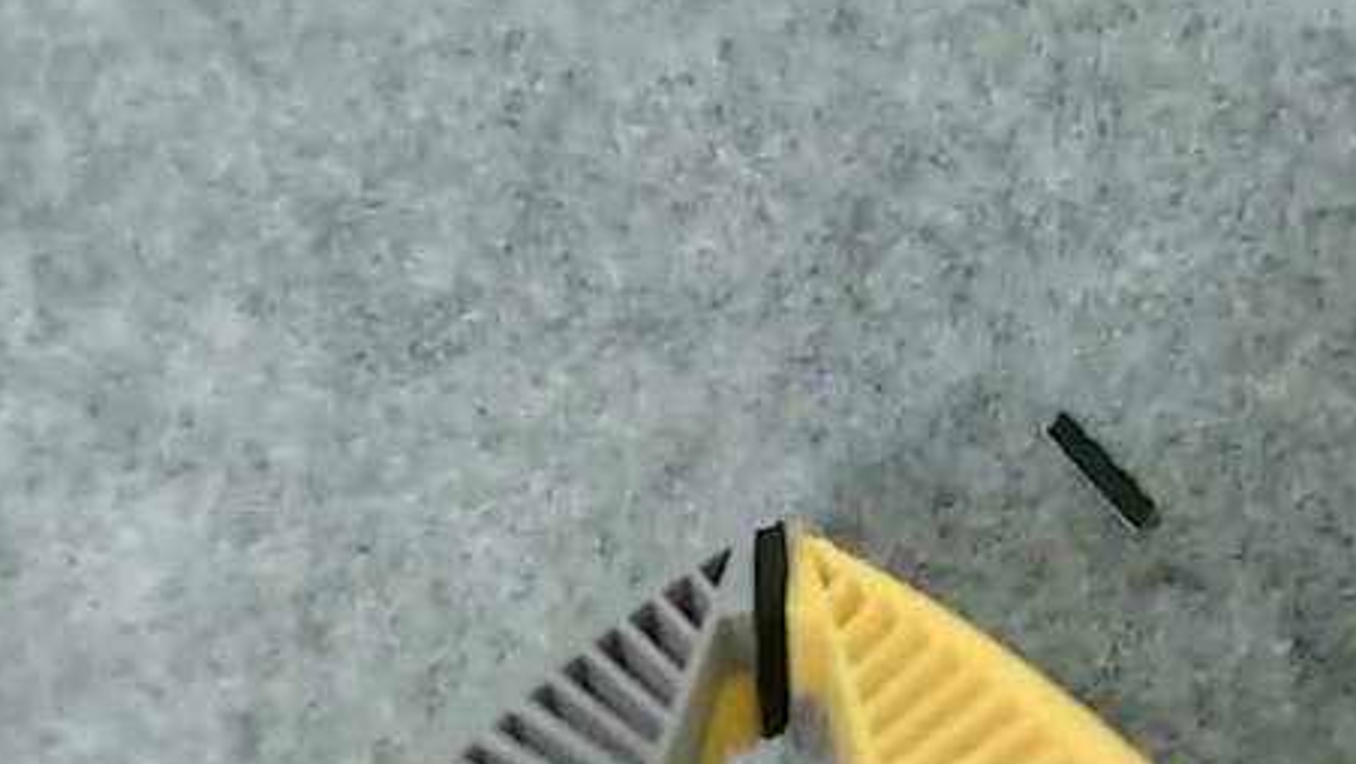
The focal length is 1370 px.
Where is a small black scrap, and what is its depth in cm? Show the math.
Location: (1101, 470)
Endpoints: (1055, 419), (1153, 524)
Size in pixels = sqrt((1153 - 1055)**2 + (524 - 419)**2) = 144 px
Actual size ~ 1.4 cm
Depth = focal length * actual size / size in pixels = 1370 * 1.4 / 144 = 13.3 cm
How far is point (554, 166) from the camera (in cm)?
13.8
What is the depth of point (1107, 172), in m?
0.134
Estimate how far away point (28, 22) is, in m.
0.143
